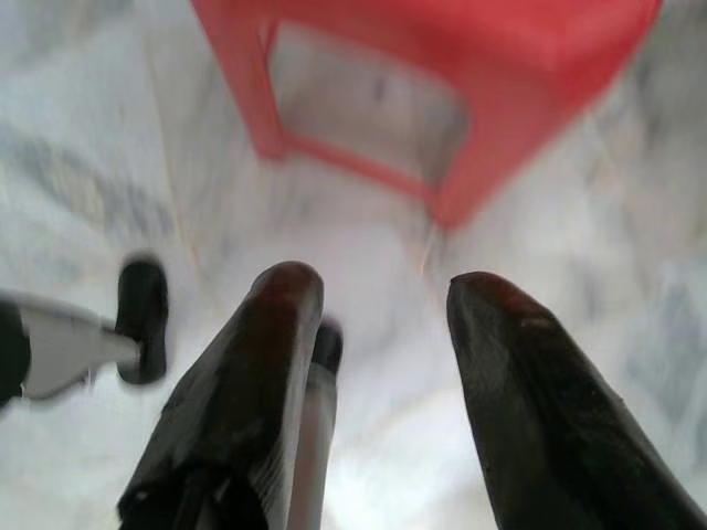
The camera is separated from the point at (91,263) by 67.8 cm.
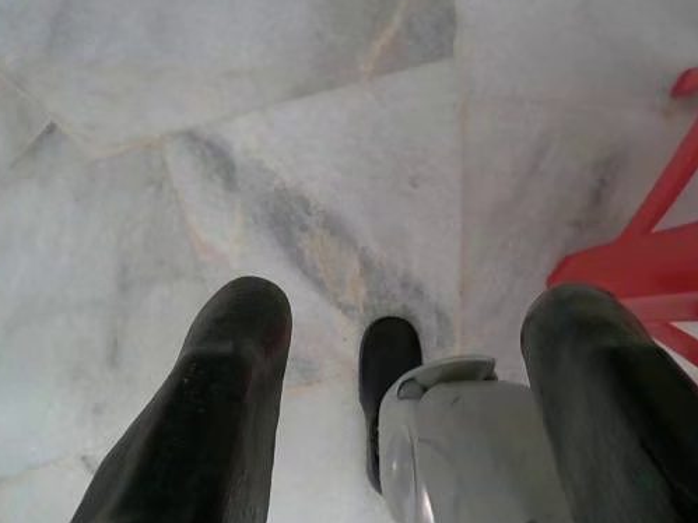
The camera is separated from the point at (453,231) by 66.8 cm.
